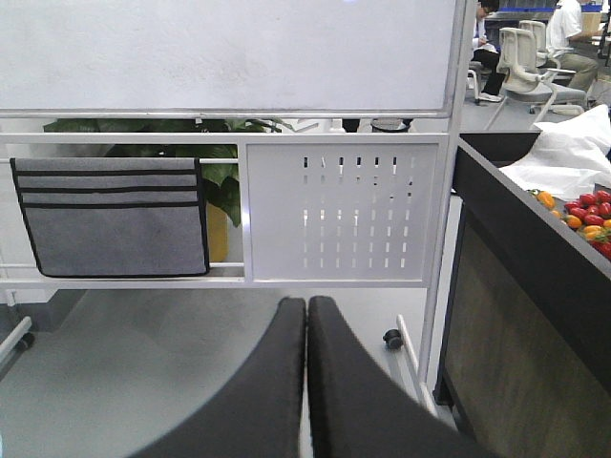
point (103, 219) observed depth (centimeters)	107
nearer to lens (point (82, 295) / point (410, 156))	point (410, 156)
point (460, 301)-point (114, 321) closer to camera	point (460, 301)
